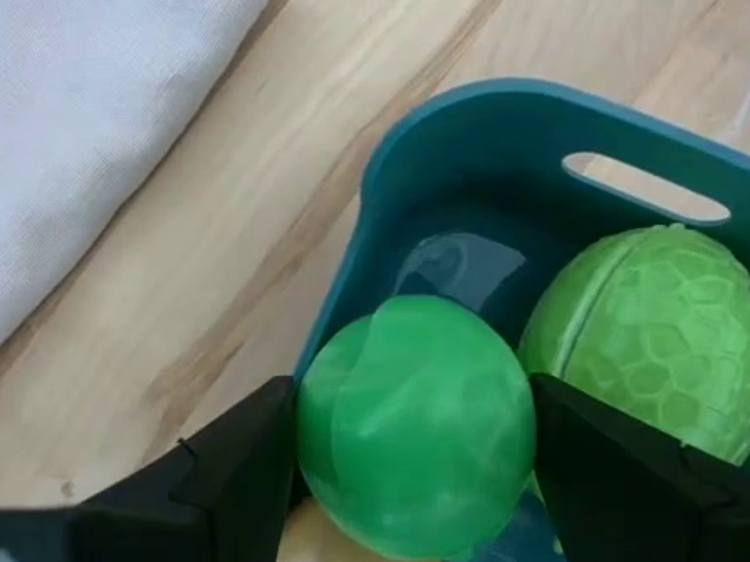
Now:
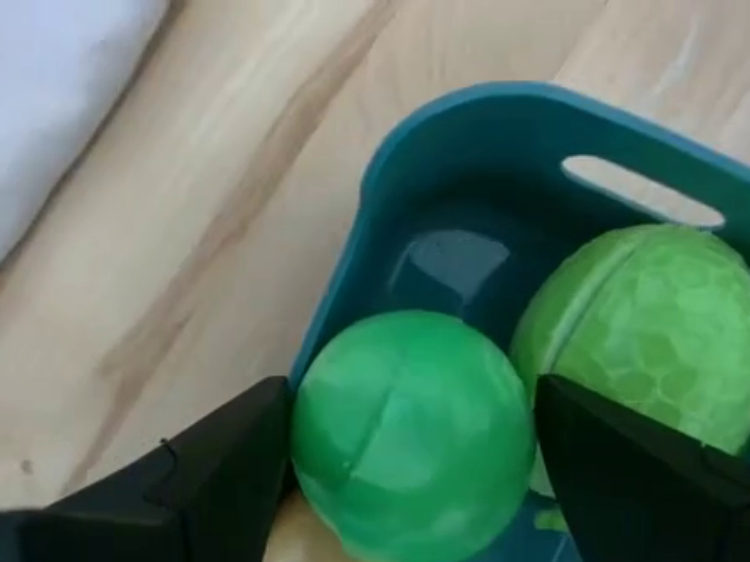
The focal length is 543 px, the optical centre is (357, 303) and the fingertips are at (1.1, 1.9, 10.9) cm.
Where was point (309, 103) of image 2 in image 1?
[367, 143]
